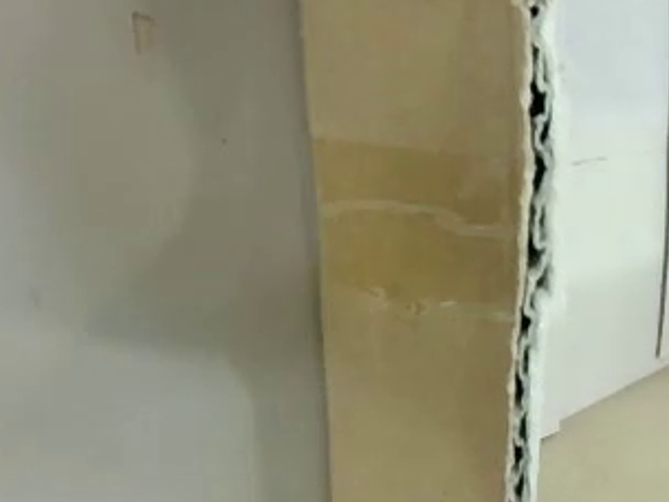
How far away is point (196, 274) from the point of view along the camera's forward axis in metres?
0.254

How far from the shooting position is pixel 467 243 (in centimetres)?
20.3

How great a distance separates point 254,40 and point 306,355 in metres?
0.112

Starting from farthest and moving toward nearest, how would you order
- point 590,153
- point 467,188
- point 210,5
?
point 590,153, point 210,5, point 467,188

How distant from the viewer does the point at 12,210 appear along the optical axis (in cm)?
21.6

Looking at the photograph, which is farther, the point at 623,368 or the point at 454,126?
the point at 623,368

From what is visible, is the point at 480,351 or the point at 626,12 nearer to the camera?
the point at 480,351

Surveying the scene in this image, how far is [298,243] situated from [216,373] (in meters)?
0.053

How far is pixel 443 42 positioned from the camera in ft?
0.639

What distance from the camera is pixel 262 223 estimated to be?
26.6 cm

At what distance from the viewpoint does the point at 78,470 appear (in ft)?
0.789

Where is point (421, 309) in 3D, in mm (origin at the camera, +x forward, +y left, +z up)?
(227, -25, -16)

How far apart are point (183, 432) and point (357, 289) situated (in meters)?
0.076

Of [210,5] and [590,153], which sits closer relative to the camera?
[210,5]

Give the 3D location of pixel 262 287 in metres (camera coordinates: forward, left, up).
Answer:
(0.270, 0.024, -0.012)

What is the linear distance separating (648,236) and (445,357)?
0.733 ft

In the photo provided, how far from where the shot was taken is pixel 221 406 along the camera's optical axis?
268 millimetres

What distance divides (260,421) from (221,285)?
5.4cm

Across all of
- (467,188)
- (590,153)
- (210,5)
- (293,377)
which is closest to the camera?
(467,188)

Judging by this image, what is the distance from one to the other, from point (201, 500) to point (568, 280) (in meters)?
0.197

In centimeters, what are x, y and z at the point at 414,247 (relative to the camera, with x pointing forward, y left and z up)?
(22.5, -2.3, 0.1)

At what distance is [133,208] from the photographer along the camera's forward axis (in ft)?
0.780

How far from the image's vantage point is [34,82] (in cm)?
21.4
